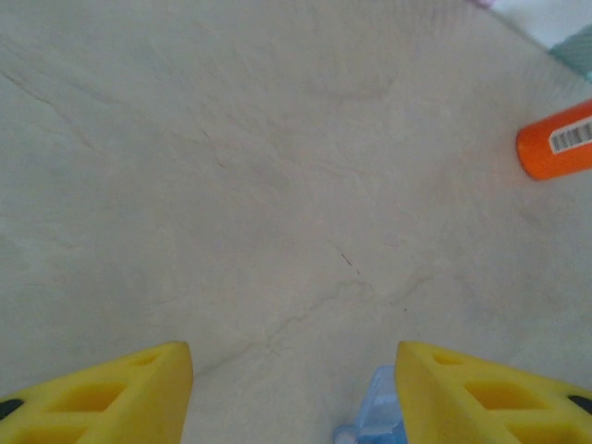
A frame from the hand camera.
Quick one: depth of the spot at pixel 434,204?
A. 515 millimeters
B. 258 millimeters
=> B
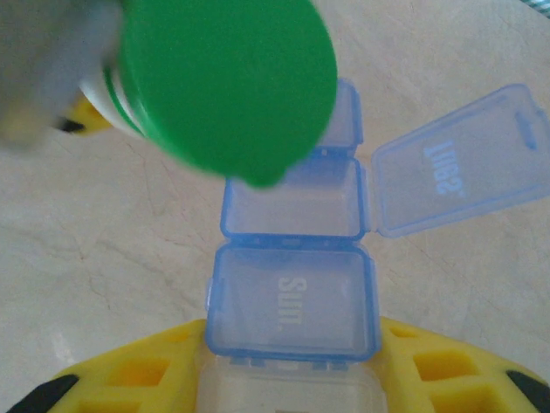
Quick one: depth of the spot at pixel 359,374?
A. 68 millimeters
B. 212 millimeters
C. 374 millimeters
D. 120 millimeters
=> A
